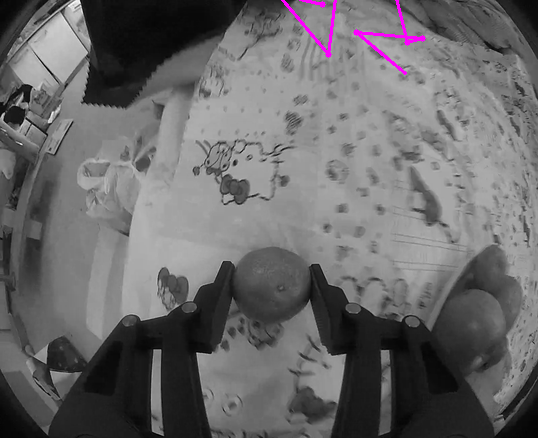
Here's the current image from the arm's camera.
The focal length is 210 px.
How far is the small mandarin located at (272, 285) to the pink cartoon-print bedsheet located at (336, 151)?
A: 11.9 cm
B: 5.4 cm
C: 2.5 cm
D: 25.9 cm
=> A
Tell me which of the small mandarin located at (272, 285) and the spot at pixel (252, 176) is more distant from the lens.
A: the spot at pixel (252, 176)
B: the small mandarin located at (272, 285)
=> A
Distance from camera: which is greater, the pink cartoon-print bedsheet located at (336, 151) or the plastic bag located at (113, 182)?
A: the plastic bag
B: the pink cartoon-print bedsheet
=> A
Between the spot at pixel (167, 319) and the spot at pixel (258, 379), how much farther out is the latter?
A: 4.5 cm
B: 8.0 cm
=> A
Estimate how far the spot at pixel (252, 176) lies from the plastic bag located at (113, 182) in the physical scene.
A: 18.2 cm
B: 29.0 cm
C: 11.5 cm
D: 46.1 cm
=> D
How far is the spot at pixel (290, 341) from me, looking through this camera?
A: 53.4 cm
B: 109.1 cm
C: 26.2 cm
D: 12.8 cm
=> D
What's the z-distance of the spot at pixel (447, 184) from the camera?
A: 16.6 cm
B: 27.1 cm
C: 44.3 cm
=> A
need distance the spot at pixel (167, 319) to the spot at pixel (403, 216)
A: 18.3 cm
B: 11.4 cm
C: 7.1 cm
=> A
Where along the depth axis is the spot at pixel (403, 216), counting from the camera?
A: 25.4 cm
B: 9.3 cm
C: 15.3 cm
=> C
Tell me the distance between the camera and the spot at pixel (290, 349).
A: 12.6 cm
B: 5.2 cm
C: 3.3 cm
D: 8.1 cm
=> A
